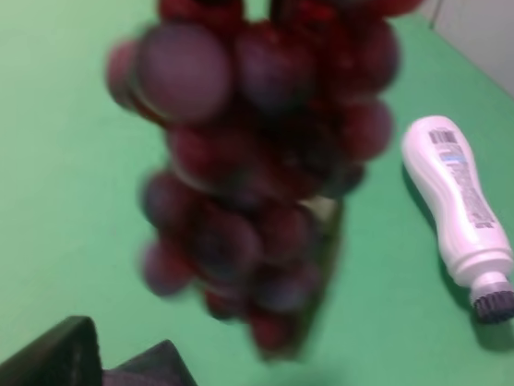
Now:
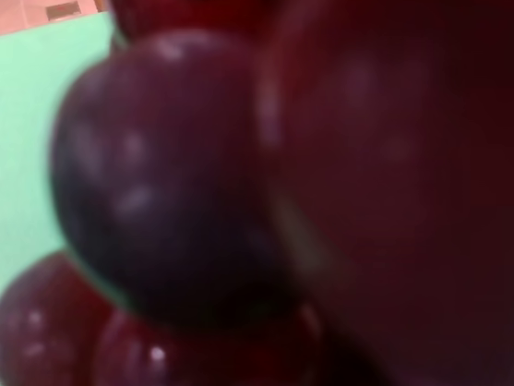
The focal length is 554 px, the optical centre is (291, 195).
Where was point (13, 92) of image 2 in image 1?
out of view
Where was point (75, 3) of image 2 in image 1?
out of view
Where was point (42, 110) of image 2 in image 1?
out of view
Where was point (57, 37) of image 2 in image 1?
out of view
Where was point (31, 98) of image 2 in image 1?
out of view
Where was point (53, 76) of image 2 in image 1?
out of view
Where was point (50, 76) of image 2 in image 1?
out of view
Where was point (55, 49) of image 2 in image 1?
out of view
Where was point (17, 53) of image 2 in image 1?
out of view
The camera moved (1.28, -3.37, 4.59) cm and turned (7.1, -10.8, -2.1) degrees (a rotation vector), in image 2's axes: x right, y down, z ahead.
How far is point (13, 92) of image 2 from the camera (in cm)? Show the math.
In image 1: out of view, so can't triangulate
Depth by eye ≈ 51.9 cm
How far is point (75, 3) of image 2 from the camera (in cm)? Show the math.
In image 1: out of view, so can't triangulate
Depth by eye ≈ 164.7 cm
